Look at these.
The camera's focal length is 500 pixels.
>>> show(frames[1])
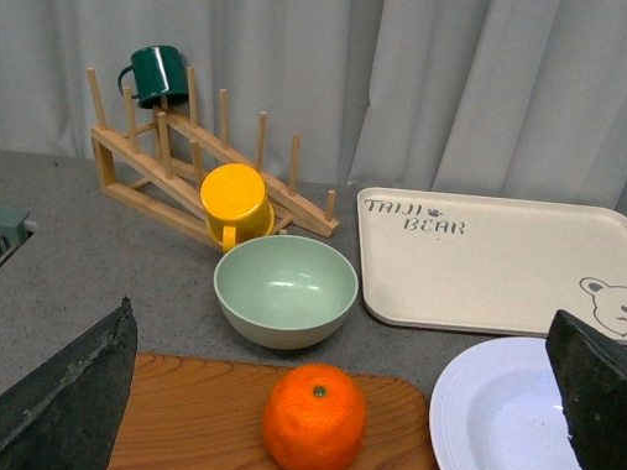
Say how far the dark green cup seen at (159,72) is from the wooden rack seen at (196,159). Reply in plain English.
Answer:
Close to 7.5 inches.
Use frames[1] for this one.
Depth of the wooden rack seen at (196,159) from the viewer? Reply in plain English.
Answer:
Maybe 21.7 inches.
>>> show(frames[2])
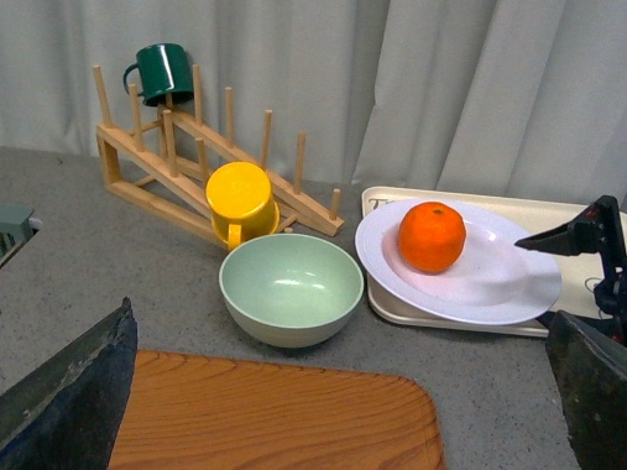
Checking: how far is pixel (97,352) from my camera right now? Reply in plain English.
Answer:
It's about 3.2 inches away.
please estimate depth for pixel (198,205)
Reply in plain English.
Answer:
It's roughly 23.0 inches from the lens.
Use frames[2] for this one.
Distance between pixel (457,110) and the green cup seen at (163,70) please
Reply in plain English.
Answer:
I'd say 16.1 inches.
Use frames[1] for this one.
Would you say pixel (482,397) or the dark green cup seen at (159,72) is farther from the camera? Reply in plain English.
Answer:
That would be the dark green cup seen at (159,72).
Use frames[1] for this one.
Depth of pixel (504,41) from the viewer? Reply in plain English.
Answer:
Maybe 24.4 inches.
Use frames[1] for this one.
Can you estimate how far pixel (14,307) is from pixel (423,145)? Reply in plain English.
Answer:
22.0 inches
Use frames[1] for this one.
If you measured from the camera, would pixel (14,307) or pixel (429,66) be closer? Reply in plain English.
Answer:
Pixel (14,307), it seems.
